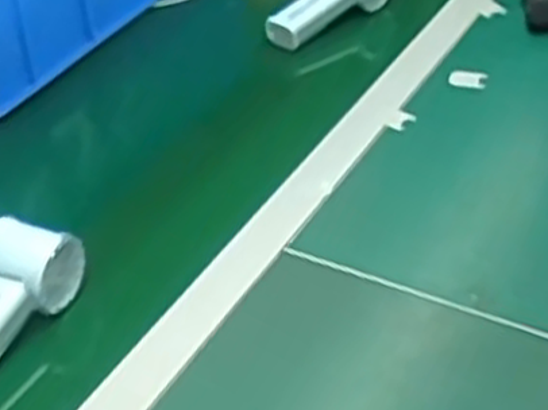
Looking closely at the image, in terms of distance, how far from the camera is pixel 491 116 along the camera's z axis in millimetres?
920

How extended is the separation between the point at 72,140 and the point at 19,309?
0.364 metres

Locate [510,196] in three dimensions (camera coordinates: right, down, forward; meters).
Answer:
(0.224, -0.009, 0.923)

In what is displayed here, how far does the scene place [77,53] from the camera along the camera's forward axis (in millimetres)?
999

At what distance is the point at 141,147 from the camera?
1037 mm

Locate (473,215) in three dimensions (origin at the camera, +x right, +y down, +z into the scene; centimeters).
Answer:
(18.5, 0.9, 91.1)

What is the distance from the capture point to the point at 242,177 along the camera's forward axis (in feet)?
3.508

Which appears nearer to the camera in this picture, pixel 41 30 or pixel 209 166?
pixel 41 30

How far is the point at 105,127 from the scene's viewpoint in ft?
3.344

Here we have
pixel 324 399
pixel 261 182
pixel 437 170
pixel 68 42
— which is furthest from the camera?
pixel 261 182

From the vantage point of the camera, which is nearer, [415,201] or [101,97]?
[415,201]

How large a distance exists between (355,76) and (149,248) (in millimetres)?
290

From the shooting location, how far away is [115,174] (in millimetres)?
1028

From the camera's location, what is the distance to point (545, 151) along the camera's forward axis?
939 mm

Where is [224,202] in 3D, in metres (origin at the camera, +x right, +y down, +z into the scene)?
(-0.054, -0.003, 1.069)

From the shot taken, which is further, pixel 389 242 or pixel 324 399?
pixel 389 242

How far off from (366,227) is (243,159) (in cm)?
22.5

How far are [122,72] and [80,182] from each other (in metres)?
0.129

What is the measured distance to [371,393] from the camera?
1.993ft

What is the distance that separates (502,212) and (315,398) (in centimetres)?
38.0

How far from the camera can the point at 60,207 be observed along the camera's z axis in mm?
992

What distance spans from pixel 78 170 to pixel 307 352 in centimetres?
44.1

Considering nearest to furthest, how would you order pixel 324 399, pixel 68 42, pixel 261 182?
pixel 324 399 < pixel 68 42 < pixel 261 182
